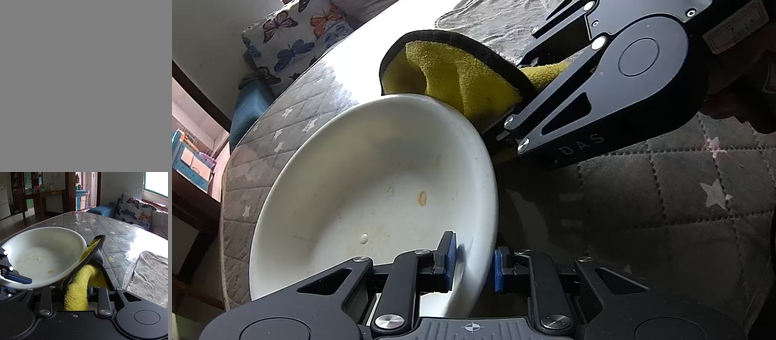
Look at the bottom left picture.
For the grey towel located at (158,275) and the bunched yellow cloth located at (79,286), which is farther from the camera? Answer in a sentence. Measured from the camera, the farther of the grey towel located at (158,275) and the bunched yellow cloth located at (79,286) is the grey towel.
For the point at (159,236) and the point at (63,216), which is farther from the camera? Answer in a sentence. Measured from the camera, the farther of the point at (159,236) and the point at (63,216) is the point at (63,216).
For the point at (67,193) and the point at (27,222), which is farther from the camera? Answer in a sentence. Measured from the camera, the farther of the point at (67,193) and the point at (27,222) is the point at (27,222).
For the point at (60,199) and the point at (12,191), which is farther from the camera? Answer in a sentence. Measured from the camera, the farther of the point at (60,199) and the point at (12,191) is the point at (12,191).
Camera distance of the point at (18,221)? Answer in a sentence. The point at (18,221) has a depth from the camera of 2.47 m.
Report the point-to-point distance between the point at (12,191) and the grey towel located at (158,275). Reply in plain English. Straight-line distance, the point at (12,191) to the grey towel located at (158,275): 4.84 m.
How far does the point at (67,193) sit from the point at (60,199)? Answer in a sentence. The point at (60,199) and the point at (67,193) sit about 0.25 m from each other.
